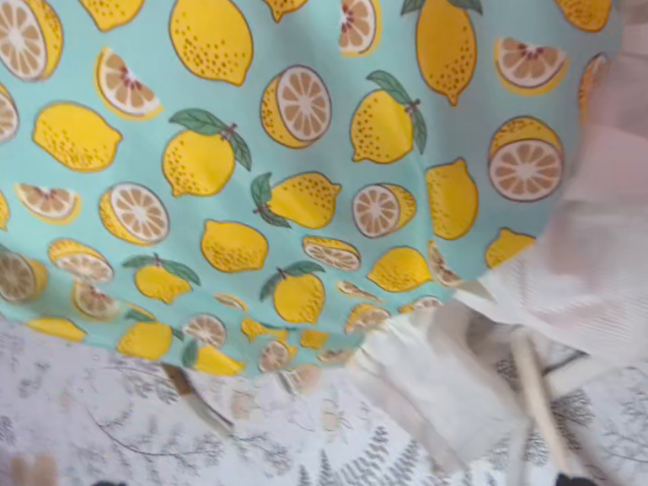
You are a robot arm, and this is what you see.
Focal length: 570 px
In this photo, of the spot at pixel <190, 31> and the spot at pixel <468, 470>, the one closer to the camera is the spot at pixel <190, 31>.
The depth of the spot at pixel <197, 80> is 14 centimetres.
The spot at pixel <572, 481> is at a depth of 10 centimetres.
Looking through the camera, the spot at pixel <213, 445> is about 41 centimetres away.
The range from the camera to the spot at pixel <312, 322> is 18 centimetres.
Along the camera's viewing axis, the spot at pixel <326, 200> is 15 centimetres out.
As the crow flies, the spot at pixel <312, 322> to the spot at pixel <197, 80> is 8 centimetres.
